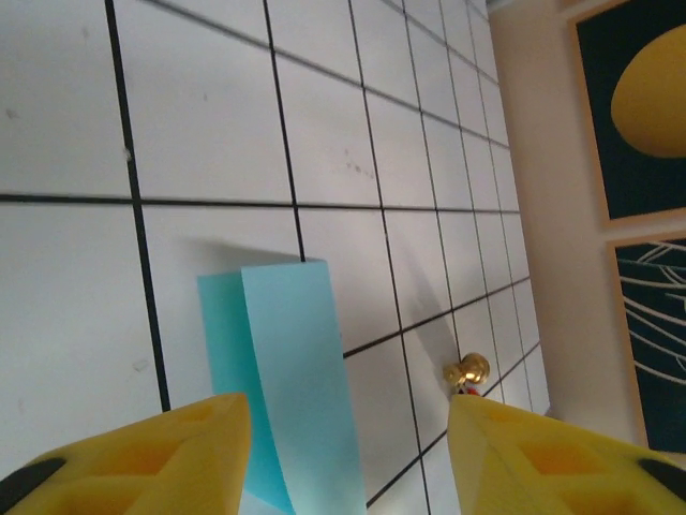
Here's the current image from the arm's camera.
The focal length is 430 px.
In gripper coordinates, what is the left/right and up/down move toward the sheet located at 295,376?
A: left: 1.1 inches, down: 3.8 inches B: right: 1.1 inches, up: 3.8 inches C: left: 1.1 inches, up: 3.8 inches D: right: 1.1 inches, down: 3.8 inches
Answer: A
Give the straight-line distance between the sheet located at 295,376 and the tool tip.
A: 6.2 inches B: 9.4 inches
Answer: A
